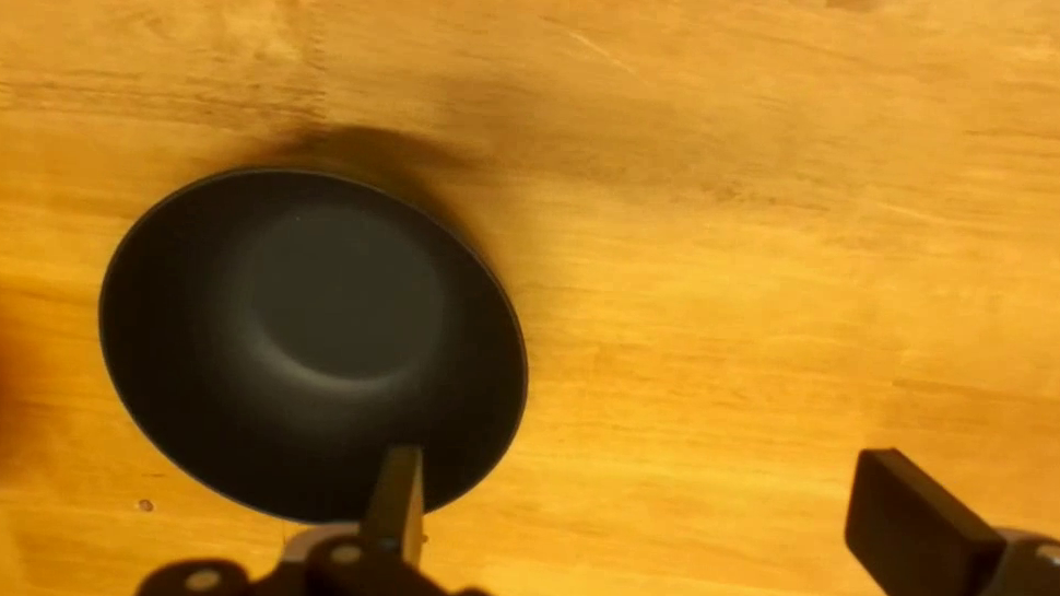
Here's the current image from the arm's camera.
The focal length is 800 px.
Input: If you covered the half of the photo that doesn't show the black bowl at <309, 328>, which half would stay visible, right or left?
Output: left
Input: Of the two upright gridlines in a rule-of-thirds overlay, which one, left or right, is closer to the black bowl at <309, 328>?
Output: left
